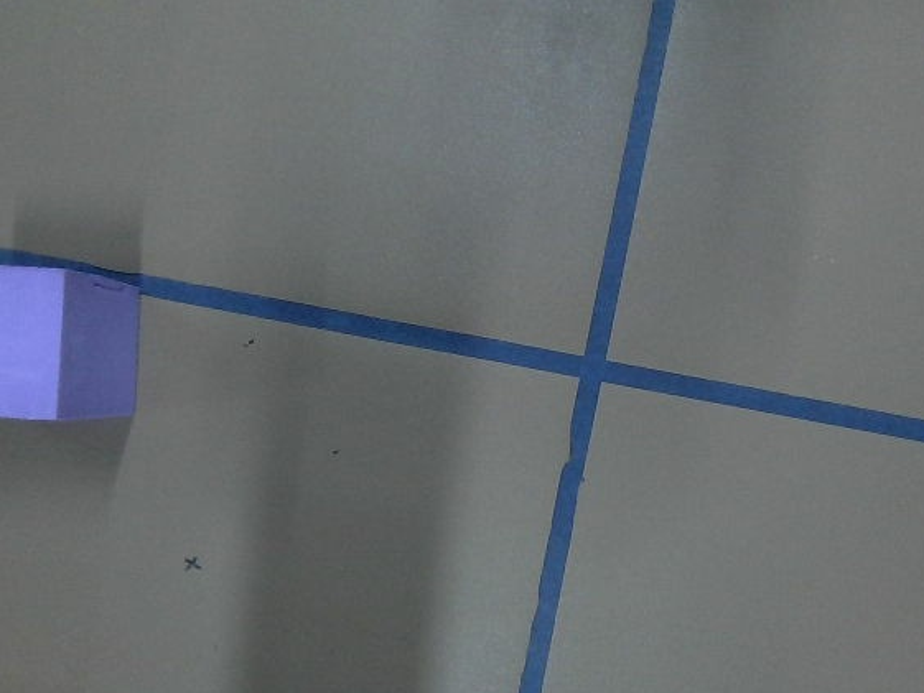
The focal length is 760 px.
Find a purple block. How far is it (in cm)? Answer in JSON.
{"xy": [55, 331], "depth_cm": 29.5}
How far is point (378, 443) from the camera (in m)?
0.352
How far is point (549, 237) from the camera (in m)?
0.350
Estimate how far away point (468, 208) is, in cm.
35.1
